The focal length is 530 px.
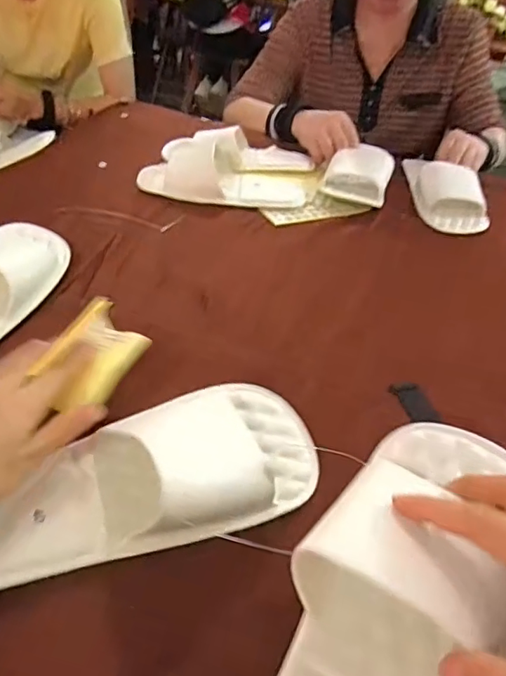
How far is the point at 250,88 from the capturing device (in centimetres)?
101.0

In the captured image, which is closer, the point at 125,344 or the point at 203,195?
the point at 125,344

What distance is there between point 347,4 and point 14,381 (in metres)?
0.980

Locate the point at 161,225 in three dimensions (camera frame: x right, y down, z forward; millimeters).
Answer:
(-117, -143, 679)

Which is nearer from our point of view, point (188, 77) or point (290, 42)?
point (290, 42)

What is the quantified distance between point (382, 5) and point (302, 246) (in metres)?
0.565

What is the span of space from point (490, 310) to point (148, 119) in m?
0.643

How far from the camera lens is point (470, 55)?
100.1 centimetres

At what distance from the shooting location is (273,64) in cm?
102.5

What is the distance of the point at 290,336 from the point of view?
54.1 cm

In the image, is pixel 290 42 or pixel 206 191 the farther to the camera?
pixel 290 42

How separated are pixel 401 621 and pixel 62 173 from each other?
27.29 inches

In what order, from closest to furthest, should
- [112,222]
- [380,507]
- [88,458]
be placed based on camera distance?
[380,507]
[88,458]
[112,222]

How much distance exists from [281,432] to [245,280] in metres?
0.240

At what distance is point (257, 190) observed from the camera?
29.61 inches

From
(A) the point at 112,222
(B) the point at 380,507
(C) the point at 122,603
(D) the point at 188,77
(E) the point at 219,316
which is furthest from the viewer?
(D) the point at 188,77

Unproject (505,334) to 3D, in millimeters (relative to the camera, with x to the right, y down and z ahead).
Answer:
(268, -4, 571)

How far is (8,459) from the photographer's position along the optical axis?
1.090ft

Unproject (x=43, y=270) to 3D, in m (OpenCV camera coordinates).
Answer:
(-0.209, -0.067, 0.528)

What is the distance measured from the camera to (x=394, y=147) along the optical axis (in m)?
1.114

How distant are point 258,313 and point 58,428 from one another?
259 millimetres

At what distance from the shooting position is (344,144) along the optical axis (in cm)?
81.3

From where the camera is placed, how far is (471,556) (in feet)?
0.884
